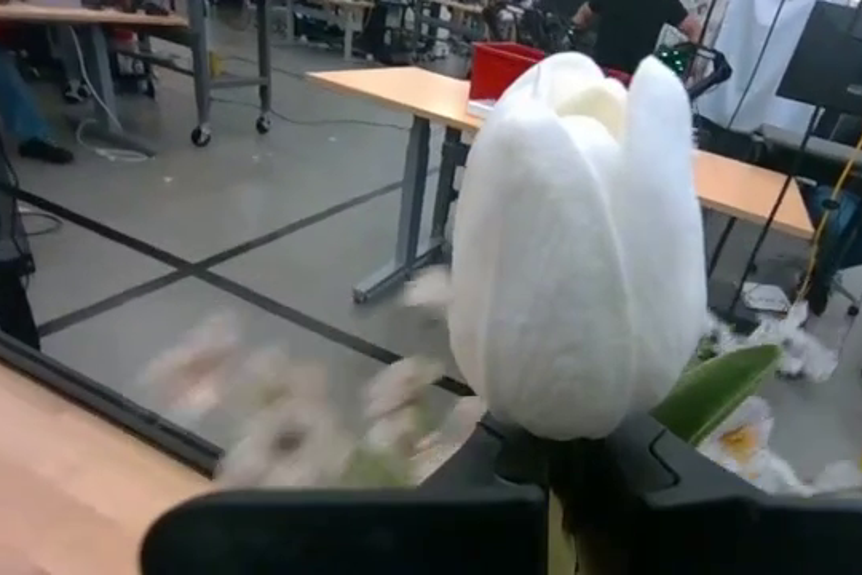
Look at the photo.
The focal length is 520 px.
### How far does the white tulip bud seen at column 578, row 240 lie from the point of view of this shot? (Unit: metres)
Around 0.071 metres

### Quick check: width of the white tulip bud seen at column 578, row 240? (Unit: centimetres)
Around 3.9 centimetres

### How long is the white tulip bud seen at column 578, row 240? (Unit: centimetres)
Around 6.4 centimetres

